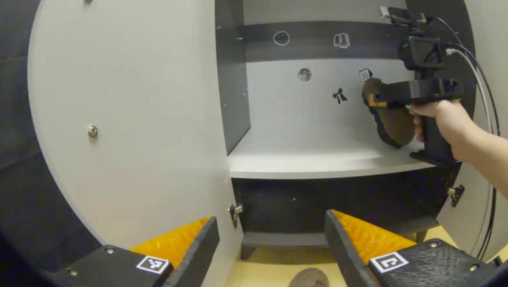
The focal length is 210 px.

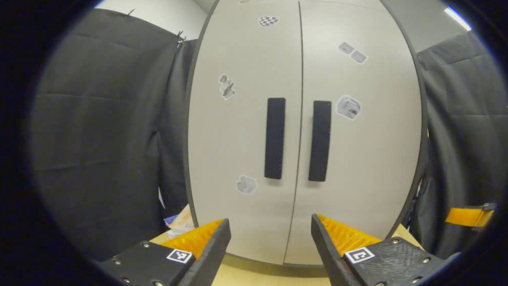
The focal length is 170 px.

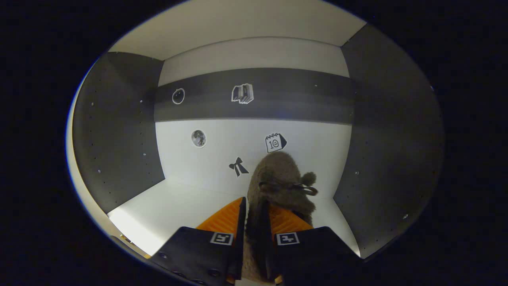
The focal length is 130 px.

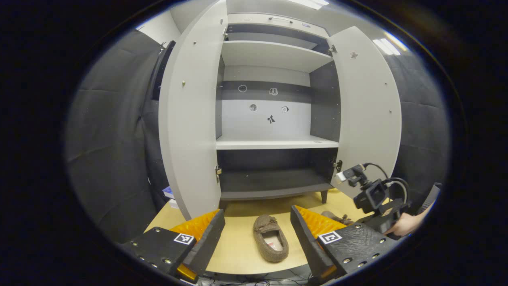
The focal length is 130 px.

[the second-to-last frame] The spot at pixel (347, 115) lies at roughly 0.20 m from the camera.
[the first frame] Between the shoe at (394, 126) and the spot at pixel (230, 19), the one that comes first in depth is the shoe at (394, 126).
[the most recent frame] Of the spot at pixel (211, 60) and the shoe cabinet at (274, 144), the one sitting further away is the shoe cabinet at (274, 144).
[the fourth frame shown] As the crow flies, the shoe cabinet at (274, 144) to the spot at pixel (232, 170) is 0.34 m.
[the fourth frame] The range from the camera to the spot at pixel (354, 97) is 0.32 m.
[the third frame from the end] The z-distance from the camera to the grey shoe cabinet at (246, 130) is 0.30 m.
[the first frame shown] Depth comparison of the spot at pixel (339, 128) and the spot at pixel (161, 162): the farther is the spot at pixel (339, 128).
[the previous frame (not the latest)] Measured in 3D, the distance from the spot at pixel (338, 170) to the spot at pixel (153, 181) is 0.49 m.
